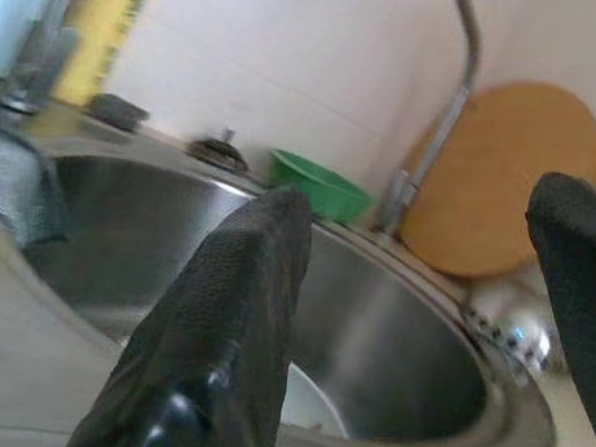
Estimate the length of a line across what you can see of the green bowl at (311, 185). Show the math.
Physical span ≈ 12.7 cm
Edges: (273, 161), (360, 215)
Apparent span = √((360 − 273)² + (215 − 161)²) = 102 px
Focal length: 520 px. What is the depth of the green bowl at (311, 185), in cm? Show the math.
Distance from the camera = focal length × physical span ÷ apparent span = 520 × 12.7 ÷ 102 = 64.7 cm
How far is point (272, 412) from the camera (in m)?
0.07
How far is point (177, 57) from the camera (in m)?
0.59
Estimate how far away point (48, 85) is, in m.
0.41
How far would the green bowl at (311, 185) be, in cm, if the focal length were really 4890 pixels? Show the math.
Distance from the camera = focal length × physical span ÷ apparent span = 4890 × 12.7 ÷ 102 = 608.9 cm
